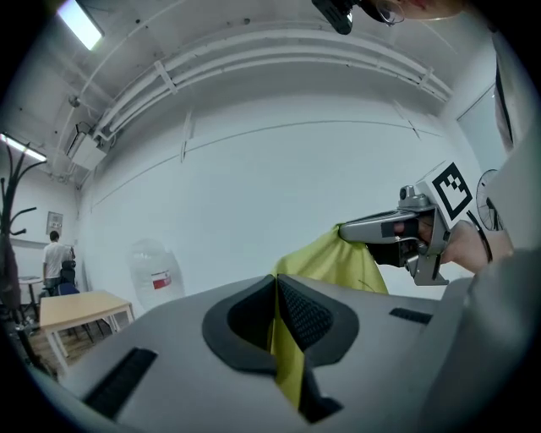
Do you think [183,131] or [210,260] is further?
[183,131]

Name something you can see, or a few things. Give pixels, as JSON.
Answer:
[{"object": "cloth", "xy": [286, 351]}]

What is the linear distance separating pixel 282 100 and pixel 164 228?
5.302 ft

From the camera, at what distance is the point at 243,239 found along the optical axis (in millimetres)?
789

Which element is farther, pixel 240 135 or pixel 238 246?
pixel 240 135

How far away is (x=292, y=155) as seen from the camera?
2.879 feet

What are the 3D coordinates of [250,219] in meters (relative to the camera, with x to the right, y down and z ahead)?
(-0.135, 0.031, 0.811)

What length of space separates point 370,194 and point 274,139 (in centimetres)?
83.1

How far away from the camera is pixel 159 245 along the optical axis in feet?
2.360

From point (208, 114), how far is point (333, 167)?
1367 millimetres

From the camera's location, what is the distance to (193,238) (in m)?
0.819

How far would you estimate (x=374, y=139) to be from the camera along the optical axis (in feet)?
2.828

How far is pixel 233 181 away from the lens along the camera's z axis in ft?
2.865

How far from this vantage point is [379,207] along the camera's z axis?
0.751 meters

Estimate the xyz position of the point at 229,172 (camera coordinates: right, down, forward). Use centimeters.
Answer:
(-31.1, -31.6, 89.2)

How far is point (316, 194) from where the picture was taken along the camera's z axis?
0.806 m

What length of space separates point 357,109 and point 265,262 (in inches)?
66.59
